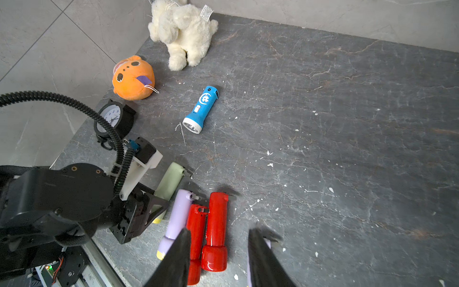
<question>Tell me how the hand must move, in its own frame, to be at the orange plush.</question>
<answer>left 23.4 cm, up 3.6 cm, forward 38.0 cm</answer>
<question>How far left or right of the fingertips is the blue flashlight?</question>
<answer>left 6.6 cm</answer>
